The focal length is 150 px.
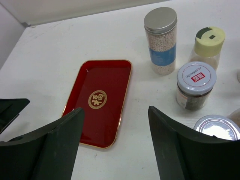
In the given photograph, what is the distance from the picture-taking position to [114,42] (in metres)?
0.487

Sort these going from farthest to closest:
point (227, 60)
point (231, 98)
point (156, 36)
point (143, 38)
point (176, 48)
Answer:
point (143, 38) > point (176, 48) > point (227, 60) > point (231, 98) > point (156, 36)

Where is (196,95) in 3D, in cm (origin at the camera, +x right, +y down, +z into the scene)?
(12.8, 0.6, 24.9)

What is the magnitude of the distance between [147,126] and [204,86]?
14.9cm

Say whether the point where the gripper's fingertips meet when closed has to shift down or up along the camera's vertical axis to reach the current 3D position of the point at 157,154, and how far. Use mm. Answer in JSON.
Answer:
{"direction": "down", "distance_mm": 30}

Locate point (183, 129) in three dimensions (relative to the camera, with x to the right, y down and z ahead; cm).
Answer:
(3.6, 2.2, 8.5)

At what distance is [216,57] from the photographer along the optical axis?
284 millimetres

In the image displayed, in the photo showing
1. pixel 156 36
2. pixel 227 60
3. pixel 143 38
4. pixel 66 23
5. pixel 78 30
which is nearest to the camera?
pixel 156 36

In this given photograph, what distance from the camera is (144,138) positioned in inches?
12.70

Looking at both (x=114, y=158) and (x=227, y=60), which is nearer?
(x=114, y=158)

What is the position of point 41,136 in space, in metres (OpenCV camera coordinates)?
(-0.041, 0.023, 0.076)

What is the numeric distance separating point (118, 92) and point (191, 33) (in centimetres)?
26.3

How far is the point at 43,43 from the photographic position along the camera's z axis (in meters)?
0.620

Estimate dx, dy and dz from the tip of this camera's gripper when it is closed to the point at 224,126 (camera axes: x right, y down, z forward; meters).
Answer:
(0.152, 0.030, 0.058)

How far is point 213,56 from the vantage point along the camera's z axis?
278mm

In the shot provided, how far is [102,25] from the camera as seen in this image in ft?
1.805

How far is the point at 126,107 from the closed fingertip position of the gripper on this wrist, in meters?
0.222

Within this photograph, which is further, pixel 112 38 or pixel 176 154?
pixel 112 38

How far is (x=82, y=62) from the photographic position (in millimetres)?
491

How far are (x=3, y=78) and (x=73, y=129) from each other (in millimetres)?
654

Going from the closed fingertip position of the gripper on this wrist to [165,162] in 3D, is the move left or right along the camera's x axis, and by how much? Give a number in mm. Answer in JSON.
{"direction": "right", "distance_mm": 34}

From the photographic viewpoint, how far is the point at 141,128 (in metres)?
0.334

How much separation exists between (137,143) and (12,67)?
1.995 ft

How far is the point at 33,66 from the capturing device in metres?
0.571

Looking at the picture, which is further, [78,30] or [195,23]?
[78,30]

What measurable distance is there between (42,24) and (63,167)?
0.798 m

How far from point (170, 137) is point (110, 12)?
591 mm
